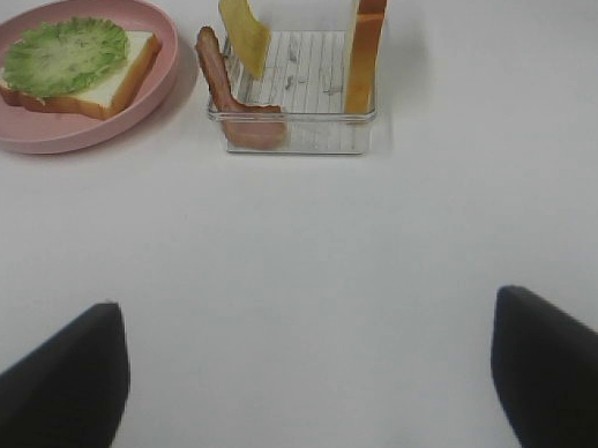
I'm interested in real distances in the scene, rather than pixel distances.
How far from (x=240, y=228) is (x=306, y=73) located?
0.187 meters

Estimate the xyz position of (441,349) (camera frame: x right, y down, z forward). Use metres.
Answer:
(0.089, 0.078, 0.369)

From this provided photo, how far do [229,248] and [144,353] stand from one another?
9.3 centimetres

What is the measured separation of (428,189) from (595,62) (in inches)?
8.77

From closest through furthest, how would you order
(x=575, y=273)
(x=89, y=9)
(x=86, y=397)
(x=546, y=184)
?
(x=86, y=397), (x=575, y=273), (x=546, y=184), (x=89, y=9)

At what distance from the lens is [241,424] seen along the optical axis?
1.150 ft

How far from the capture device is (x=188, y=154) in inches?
19.17

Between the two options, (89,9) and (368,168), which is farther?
(89,9)

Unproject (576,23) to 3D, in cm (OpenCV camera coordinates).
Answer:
(27.3, -19.7, 56.0)

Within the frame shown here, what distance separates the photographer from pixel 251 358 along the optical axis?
37.4 centimetres

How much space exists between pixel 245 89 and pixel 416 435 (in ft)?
1.077

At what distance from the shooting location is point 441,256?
0.410m

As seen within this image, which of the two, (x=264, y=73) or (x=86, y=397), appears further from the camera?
(x=264, y=73)

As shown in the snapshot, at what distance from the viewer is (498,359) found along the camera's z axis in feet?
0.395

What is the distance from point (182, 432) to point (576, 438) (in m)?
0.294

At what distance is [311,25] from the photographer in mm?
576

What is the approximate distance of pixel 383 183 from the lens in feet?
1.490

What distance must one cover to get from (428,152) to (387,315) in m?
0.154

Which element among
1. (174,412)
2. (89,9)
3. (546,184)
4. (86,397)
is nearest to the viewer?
(86,397)

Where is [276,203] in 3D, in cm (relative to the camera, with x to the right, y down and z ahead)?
(-1.8, -1.6, 44.9)

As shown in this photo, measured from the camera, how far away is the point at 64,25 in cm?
56.1

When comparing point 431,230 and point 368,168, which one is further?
point 368,168

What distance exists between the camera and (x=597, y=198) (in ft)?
1.417
